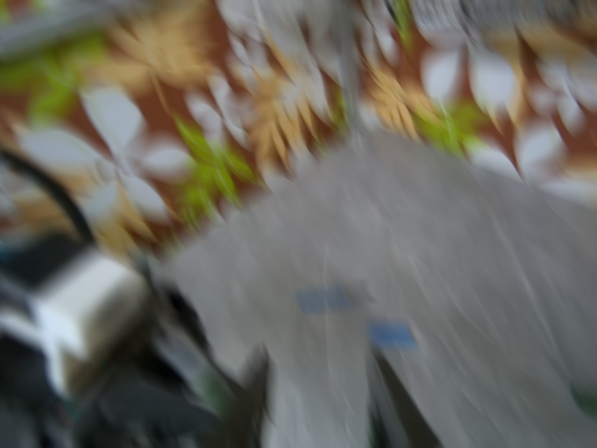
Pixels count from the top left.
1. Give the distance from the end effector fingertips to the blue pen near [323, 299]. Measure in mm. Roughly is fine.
Approximately 326 millimetres.
